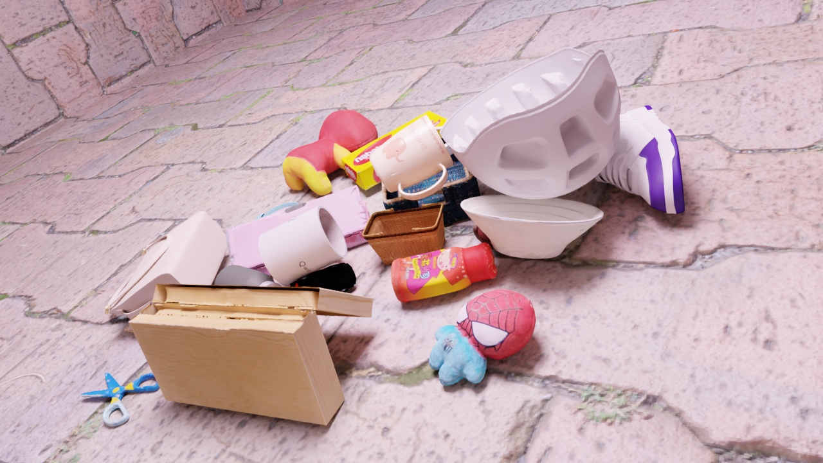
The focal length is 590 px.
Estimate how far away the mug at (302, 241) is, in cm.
86.5
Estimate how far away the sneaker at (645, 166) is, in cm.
81.7
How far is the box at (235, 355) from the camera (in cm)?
70.9
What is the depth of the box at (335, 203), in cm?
94.2
